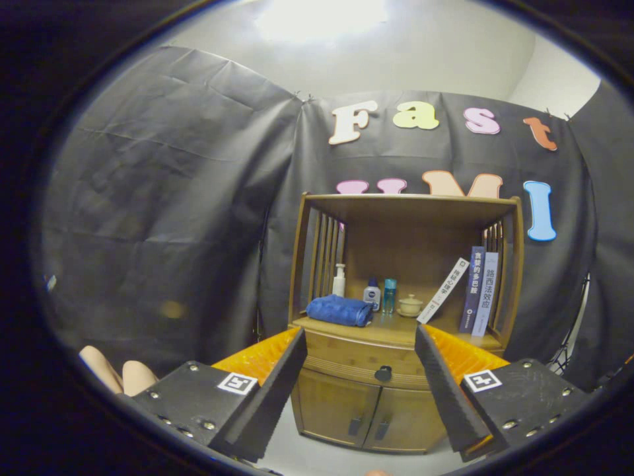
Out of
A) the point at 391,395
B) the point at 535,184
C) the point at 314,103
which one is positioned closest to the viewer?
the point at 391,395

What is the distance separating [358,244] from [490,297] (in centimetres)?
54.1

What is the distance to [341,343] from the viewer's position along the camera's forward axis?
44.9cm

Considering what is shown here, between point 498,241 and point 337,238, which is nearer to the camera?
point 498,241

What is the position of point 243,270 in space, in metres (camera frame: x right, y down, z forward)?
(-0.322, 0.151, 0.887)

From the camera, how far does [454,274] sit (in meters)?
0.499

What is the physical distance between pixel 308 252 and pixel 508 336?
31.00 inches

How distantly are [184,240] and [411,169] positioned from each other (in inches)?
37.29

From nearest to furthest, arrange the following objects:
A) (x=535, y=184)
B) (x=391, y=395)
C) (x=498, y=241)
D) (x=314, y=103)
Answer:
(x=391, y=395) < (x=498, y=241) < (x=535, y=184) < (x=314, y=103)

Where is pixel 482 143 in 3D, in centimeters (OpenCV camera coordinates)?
(74.2, -54.3, 70.5)

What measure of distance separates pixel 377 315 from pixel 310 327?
0.262m

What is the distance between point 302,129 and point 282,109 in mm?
230

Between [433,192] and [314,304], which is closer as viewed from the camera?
[314,304]

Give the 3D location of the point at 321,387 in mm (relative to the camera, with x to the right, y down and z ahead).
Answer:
(-15, 454, 447)

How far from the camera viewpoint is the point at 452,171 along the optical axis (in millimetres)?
751

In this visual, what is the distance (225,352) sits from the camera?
0.733 m

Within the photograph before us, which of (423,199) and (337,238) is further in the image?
(337,238)

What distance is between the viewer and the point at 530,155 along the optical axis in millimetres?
570

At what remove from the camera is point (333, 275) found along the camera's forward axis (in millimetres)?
756

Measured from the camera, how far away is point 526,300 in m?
0.501

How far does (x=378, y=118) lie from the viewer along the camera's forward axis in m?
1.001

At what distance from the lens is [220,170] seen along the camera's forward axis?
794 mm

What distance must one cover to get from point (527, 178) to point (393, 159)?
2.124 feet
